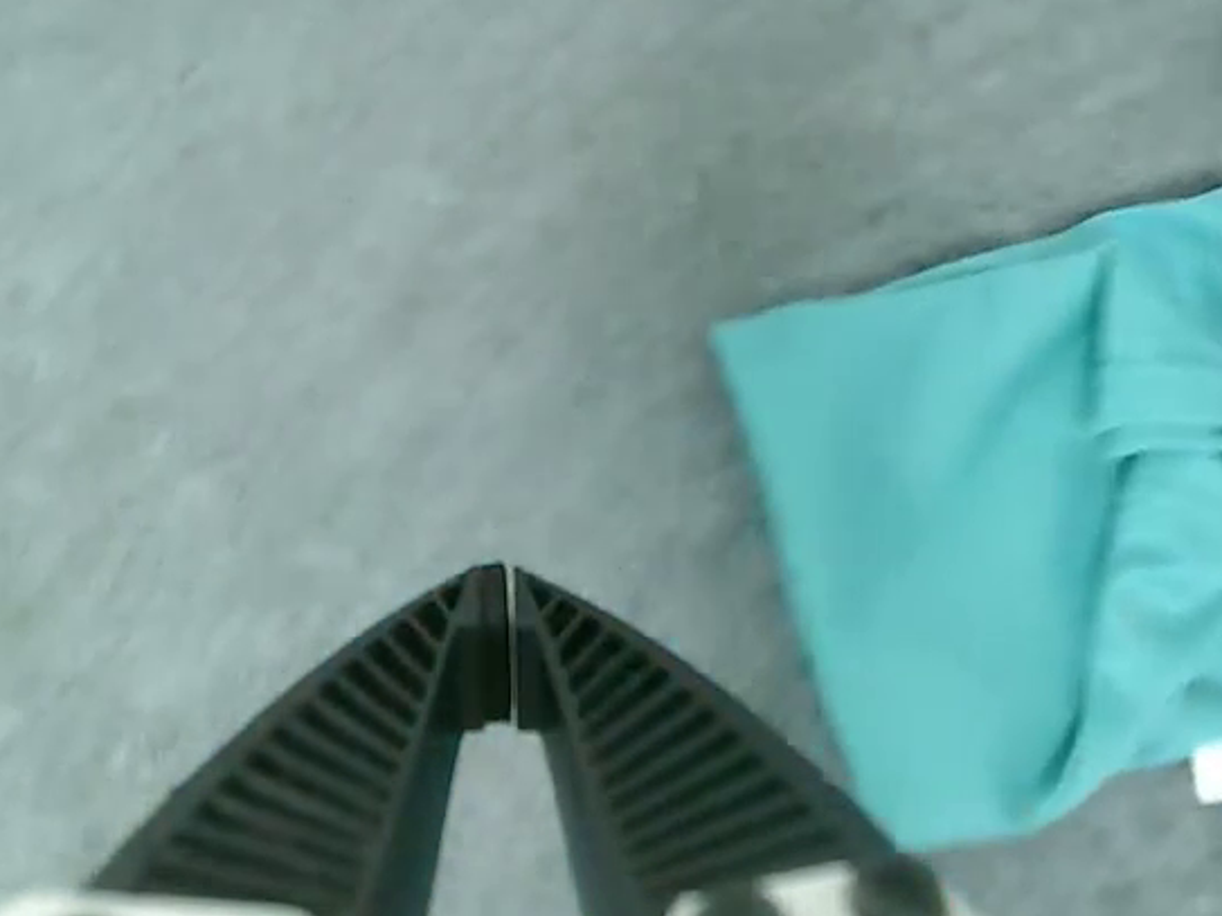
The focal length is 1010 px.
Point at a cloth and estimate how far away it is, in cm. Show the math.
Position in the image: (1025, 448)
Endpoints: (998, 251), (1146, 766)
Apparent size = √((1146 − 998)² + (766 − 251)²) = 536 px
Real size ≈ 14.2 cm
Distance from the camera = focal length × real size / apparent size = 1010 × 14.2 / 536 = 26.8 cm
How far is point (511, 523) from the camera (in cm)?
29.7
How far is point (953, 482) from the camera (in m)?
0.281
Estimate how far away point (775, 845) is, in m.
0.084
